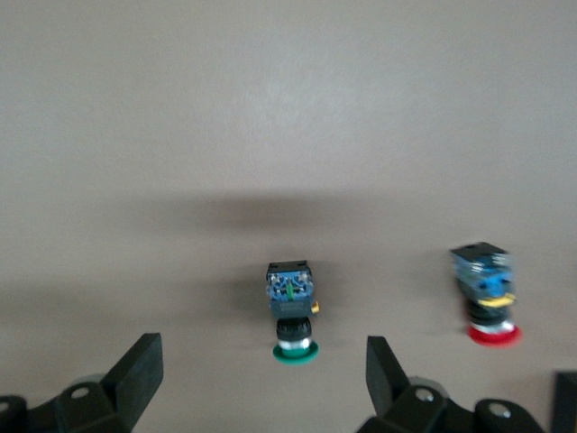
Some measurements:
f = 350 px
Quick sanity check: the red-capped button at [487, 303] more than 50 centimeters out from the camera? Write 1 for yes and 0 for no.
0

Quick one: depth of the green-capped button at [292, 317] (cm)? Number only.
28.0

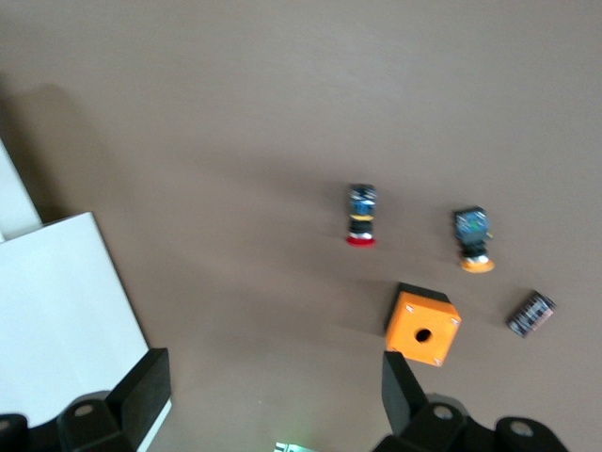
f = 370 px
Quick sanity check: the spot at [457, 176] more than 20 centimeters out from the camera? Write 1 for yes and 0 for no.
1

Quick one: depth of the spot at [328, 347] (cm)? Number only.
56.2

